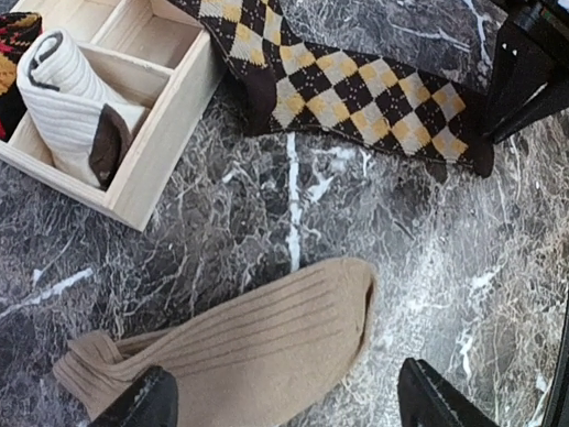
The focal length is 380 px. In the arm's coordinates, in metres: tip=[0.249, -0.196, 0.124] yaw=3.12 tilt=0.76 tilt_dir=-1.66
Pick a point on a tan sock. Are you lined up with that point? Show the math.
Tan sock: pixel (256, 359)
Spot straight below the gripper: (277, 352)
Gap right in the picture ≈ -0.010 m
Gap up in the picture ≈ -0.003 m
Picture right, in the arm's axes = (cos(yaw), sin(yaw)) = (cos(3.12), sin(3.12)) = (-1.000, 0.022)
Picture up, in the arm's axes = (-sin(yaw), cos(yaw)) = (-0.022, -1.000)
Move = gap right × picture right + gap up × picture up = -0.010 × (-1.000, 0.022) + (-0.003) × (-0.022, -1.000) = (0.010, 0.003) m
Goal = tip + move = (0.249, -0.196) + (0.010, 0.003) = (0.259, -0.193) m
Length of the move = √(0.010² + 0.003²) = 0.010 m
Lined up (within 0.02 m)? 0.010 < 0.02, so yes
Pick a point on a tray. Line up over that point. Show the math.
Tray: pixel (143, 45)
Spot straight below the gripper: (277, 352)
Gap right in the picture ≈ -0.096 m
Gap up in the picture ≈ 0.205 m
Picture right, in the arm's axes = (cos(yaw), sin(yaw)) = (cos(3.12), sin(3.12)) = (-1.000, 0.022)
Picture up, in the arm's axes = (-sin(yaw), cos(yaw)) = (-0.022, -1.000)
Move = gap right × picture right + gap up × picture up = -0.096 × (-1.000, 0.022) + 0.205 × (-0.022, -1.000) = (0.091, -0.207) m
Goal = tip + move = (0.249, -0.196) + (0.091, -0.207) = (0.340, -0.403) m
Length of the move = √(0.091² + (-0.207)²) = 0.226 m
Lined up before moving (within 0.02 m)? 0.226 ≥ 0.02, so no
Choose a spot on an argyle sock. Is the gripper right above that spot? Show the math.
Argyle sock: pixel (383, 105)
Spot straight below the gripper: (277, 352)
Gap right in the picture ≈ 0.074 m
Gap up in the picture ≈ 0.151 m
Picture right, in the arm's axes = (cos(yaw), sin(yaw)) = (cos(3.12), sin(3.12)) = (-1.000, 0.022)
Picture up, in the arm's axes = (-sin(yaw), cos(yaw)) = (-0.022, -1.000)
Move = gap right × picture right + gap up × picture up = 0.074 × (-1.000, 0.022) + 0.151 × (-0.022, -1.000) = (-0.077, -0.149) m
Goal = tip + move = (0.249, -0.196) + (-0.077, -0.149) = (0.172, -0.345) m
Length of the move = √((-0.077)² + (-0.149)²) = 0.168 m
Lined up (within 0.02 m)? 0.168 ≥ 0.02, so no
